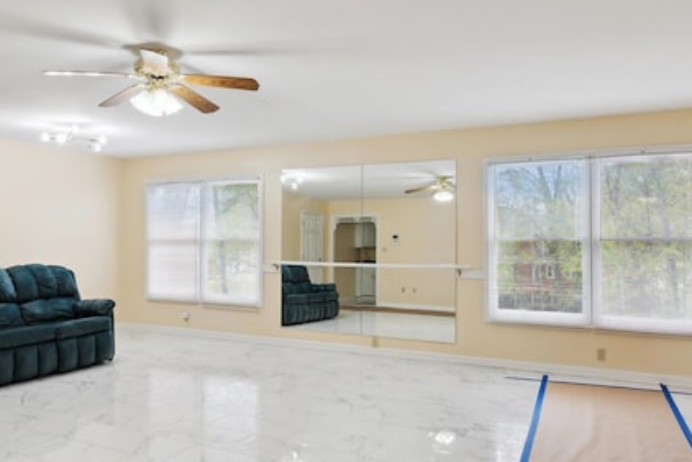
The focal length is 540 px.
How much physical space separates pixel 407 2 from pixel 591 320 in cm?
363

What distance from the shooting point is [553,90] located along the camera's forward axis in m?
4.41

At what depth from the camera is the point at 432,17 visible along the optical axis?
3.08m

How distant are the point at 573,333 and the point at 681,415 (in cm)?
130

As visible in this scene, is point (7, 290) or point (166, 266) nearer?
point (7, 290)

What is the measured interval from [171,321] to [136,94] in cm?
440

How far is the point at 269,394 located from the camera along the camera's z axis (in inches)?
178

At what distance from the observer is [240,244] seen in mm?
7033

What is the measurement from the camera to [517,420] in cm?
388

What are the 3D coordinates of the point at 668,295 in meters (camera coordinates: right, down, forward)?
(2.90, 0.59, 4.91)

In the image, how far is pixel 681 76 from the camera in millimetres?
4041

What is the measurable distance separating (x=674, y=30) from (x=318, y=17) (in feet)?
6.78

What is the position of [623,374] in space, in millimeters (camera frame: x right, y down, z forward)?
(2580, 1340, 5018)

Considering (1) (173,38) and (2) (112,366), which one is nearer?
(1) (173,38)

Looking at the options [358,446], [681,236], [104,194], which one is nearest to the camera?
[358,446]

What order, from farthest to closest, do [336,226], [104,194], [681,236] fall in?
[104,194]
[336,226]
[681,236]

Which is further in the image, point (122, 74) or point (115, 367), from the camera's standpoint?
point (115, 367)

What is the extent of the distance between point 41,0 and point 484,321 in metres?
4.64

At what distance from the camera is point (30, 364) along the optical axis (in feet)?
15.9

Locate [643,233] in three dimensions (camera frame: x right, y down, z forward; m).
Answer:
(2.72, 0.03, 5.00)

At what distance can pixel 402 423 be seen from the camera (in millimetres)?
3789

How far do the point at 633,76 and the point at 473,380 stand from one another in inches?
112

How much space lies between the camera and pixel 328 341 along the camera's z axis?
6467 millimetres
